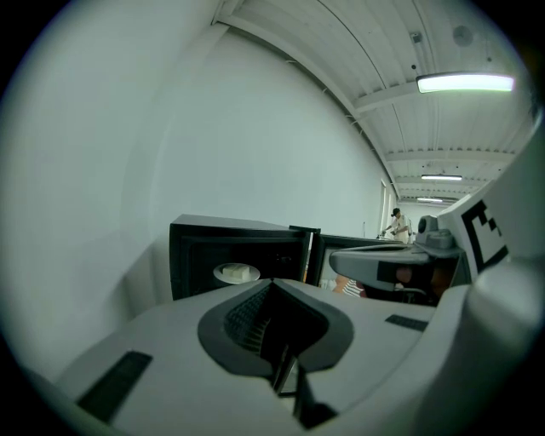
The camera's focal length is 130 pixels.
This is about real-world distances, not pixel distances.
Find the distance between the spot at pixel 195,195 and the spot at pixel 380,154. 137.8 inches
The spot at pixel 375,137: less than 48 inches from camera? no
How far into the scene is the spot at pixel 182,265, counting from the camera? 7.4 inches
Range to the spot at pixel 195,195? 23.2 inches
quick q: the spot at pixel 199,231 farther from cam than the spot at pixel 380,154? no
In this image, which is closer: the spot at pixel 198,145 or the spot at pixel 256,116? the spot at pixel 198,145
